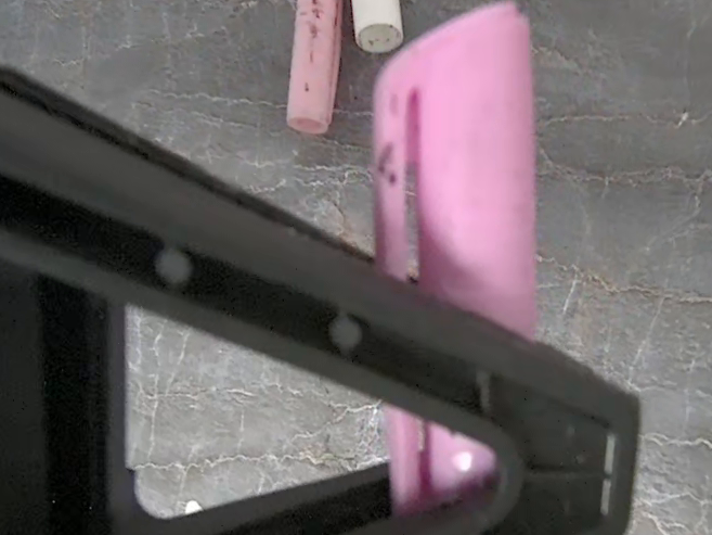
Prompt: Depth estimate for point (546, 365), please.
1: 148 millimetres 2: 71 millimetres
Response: 2

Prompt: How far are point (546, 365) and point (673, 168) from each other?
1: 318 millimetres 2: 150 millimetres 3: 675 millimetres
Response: 2

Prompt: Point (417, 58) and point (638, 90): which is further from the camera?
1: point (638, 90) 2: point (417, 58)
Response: 1

